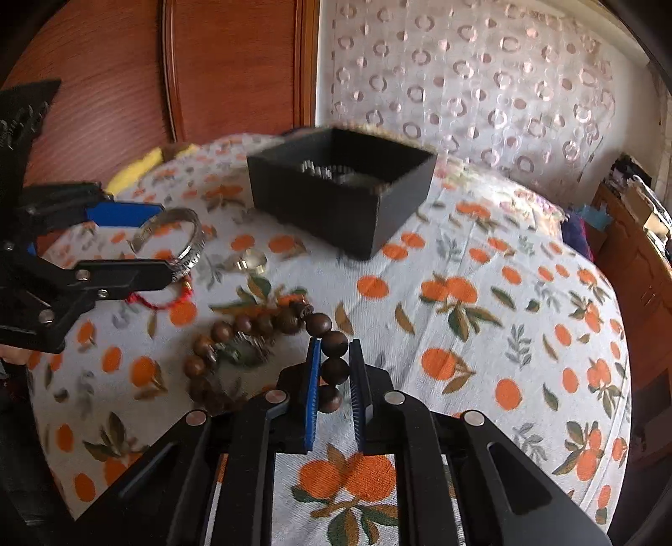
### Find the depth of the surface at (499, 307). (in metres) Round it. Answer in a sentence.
The surface at (499, 307) is at a depth of 0.17 metres.

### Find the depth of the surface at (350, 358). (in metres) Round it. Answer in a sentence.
The surface at (350, 358) is at a depth of 0.11 metres.

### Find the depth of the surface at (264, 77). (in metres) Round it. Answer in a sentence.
The surface at (264, 77) is at a depth of 0.86 metres.

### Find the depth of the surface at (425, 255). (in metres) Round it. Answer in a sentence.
The surface at (425, 255) is at a depth of 0.20 metres.

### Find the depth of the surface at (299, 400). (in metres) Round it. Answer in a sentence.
The surface at (299, 400) is at a depth of 0.08 metres.

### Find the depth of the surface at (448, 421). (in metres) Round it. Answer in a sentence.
The surface at (448, 421) is at a depth of 0.07 metres.

